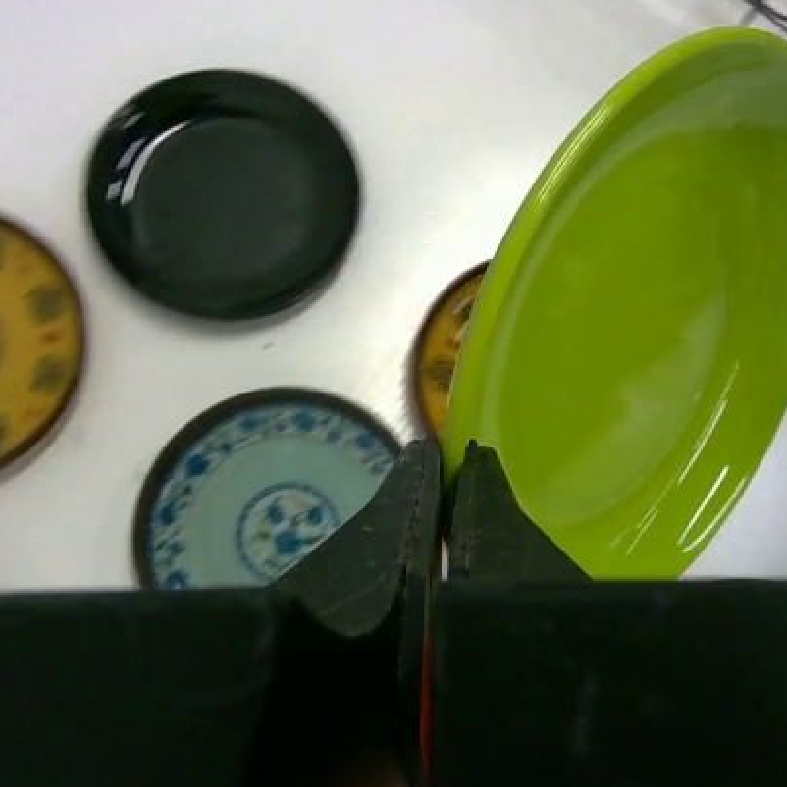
Planning a pinch grasp: is the black plate @ (220, 173) narrower than the 10 in finger gap? (Y/N)
Y.
I'd like to know the distance between the blue-grey patterned plate @ (260, 477) and the lime green plate @ (648, 301). Report lengths in inches. Tell me briefly.
My estimate is 11.1 in.
Range to the black plate @ (220, 173)? Report lengths in inches. Tell me briefly.
The black plate @ (220, 173) sits about 17.3 in away.
